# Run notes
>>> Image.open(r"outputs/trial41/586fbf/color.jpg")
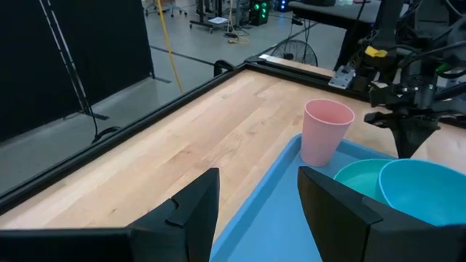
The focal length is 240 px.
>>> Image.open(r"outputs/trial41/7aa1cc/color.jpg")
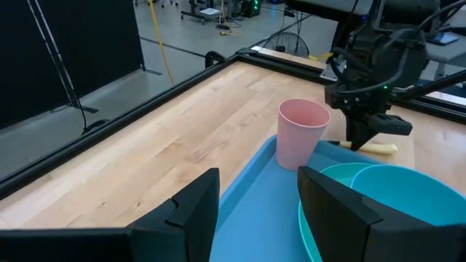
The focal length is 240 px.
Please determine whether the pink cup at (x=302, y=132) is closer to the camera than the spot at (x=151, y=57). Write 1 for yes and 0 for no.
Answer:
1
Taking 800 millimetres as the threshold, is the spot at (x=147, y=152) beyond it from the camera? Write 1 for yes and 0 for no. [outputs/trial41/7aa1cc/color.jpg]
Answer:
0
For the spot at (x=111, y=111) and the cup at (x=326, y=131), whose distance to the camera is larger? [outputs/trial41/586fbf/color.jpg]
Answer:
the spot at (x=111, y=111)
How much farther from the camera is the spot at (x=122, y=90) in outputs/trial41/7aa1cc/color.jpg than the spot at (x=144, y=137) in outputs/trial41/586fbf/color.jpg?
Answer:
1835 millimetres
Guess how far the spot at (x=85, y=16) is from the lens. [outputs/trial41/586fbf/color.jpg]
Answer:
1903 millimetres
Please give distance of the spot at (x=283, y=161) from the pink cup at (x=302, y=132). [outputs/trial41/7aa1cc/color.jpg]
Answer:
76 millimetres
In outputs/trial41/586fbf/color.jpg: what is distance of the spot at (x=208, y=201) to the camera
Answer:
81 millimetres
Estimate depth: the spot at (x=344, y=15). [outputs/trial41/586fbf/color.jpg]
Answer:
1029 millimetres
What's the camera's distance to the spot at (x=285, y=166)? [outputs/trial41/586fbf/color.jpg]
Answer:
438 millimetres
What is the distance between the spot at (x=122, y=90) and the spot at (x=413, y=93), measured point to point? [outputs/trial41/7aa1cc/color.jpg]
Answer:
2363 millimetres
